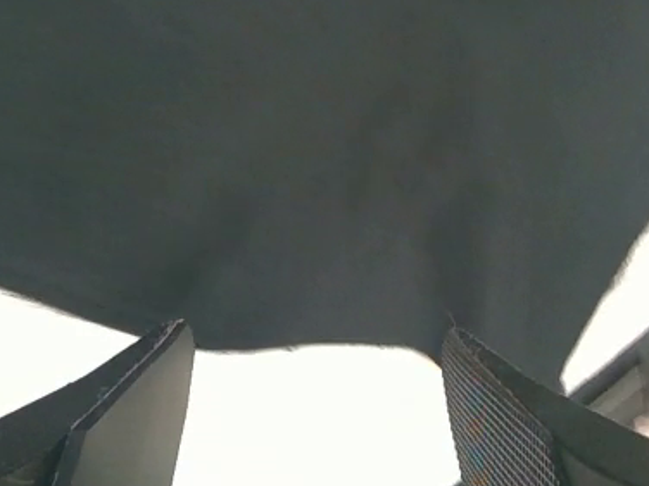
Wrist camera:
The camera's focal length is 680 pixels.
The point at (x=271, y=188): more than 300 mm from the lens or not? no
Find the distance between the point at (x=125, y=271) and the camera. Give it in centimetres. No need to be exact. The distance from the camera to the point at (x=125, y=271) is 21 cm.
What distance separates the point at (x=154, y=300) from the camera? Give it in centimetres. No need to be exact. The point at (x=154, y=300) appears at a camera distance of 22 cm.
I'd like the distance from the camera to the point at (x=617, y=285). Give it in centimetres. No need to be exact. The point at (x=617, y=285) has a depth from the camera of 28 cm.
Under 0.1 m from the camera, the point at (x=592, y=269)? no
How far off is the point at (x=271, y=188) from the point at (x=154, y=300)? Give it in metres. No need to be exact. The vector from the point at (x=154, y=300) to the point at (x=271, y=188) has a length of 0.05 m.
